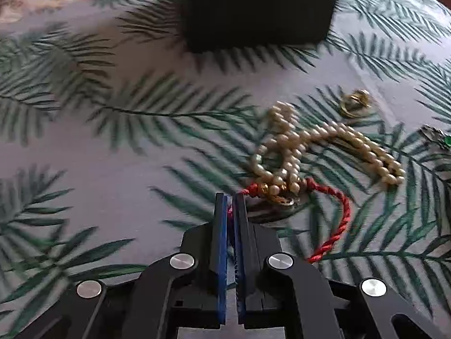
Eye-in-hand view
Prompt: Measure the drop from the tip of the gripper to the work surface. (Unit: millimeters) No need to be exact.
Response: Approximately 16 mm

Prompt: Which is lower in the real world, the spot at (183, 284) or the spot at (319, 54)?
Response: The spot at (319, 54)

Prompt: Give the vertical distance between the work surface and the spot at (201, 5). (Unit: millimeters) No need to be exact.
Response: Approximately 43 mm

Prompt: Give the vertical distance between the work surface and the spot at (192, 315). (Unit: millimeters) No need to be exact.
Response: Approximately 57 mm

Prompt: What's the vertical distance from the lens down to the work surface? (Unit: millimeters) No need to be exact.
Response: Approximately 136 mm

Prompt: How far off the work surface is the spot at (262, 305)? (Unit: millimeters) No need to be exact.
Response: Approximately 59 mm

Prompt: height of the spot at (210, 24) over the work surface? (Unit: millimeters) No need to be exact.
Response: Approximately 26 mm

